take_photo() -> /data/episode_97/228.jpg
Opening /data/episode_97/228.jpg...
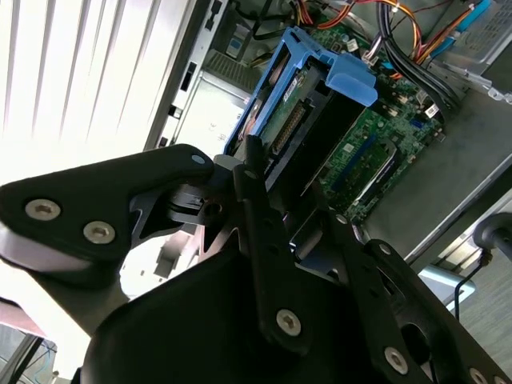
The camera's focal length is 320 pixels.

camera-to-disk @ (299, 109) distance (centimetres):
13.6
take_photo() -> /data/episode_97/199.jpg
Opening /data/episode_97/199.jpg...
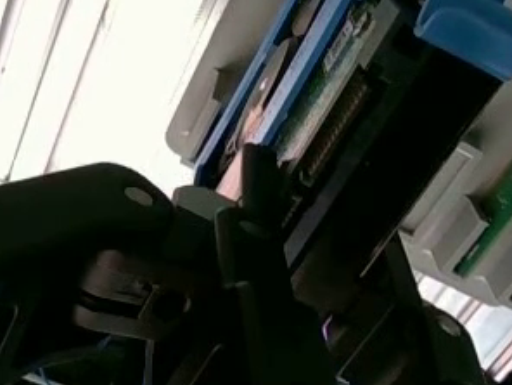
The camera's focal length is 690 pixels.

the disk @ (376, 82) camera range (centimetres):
12.7
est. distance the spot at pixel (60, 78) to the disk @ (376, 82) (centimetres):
23.7
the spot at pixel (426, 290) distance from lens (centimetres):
37.6
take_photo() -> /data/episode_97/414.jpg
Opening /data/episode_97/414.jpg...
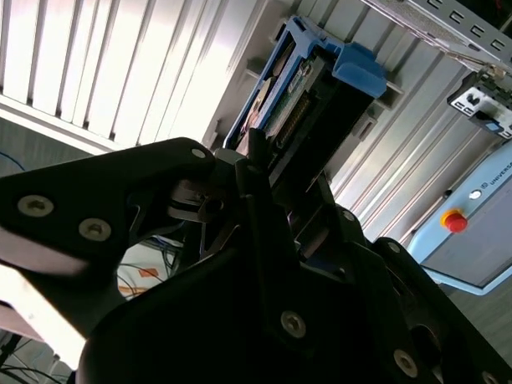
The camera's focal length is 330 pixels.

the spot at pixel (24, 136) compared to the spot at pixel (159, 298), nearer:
spot at pixel (159, 298)
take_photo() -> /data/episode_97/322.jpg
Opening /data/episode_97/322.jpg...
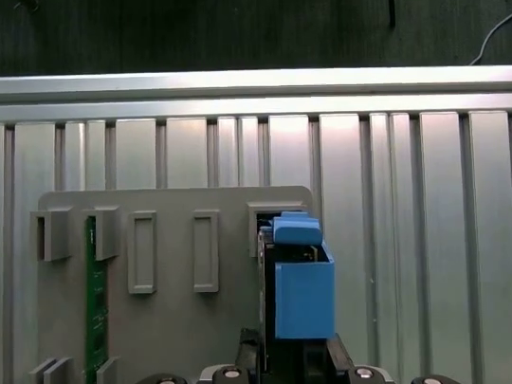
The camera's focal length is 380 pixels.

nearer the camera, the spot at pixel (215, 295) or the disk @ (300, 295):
disk @ (300, 295)
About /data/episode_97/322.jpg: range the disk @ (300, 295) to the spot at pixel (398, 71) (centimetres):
22.9
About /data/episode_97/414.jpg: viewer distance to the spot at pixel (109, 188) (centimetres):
8.2
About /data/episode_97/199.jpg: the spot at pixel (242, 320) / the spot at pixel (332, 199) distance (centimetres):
4.3
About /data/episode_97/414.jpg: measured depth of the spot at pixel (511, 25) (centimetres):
38.4
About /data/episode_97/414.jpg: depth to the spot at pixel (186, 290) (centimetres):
7.1
